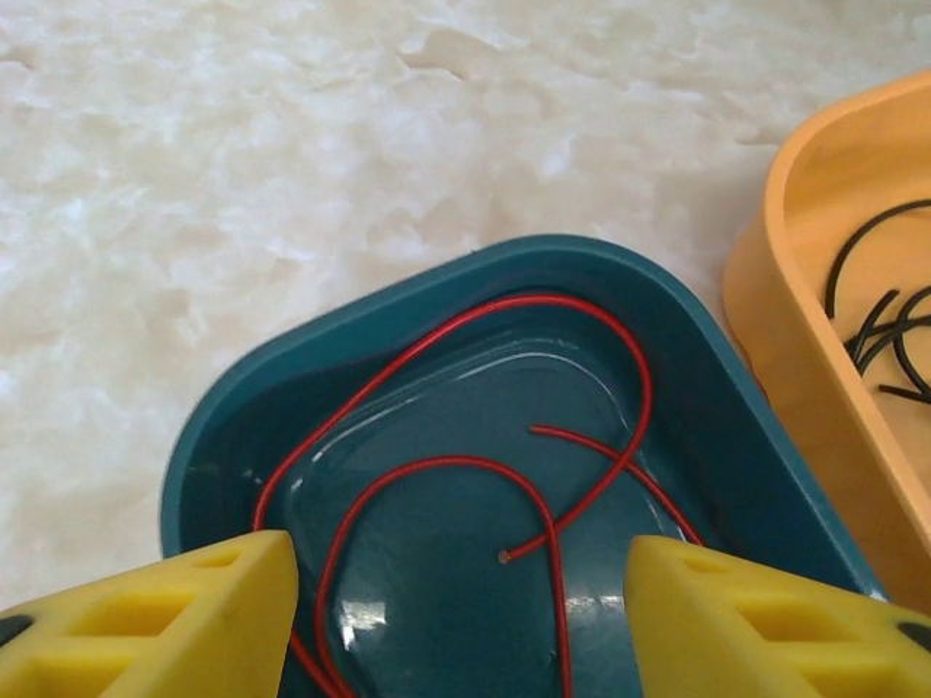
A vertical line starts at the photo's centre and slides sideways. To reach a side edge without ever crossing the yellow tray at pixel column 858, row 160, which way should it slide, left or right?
Left.
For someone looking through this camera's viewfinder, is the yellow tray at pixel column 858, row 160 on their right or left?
Right.
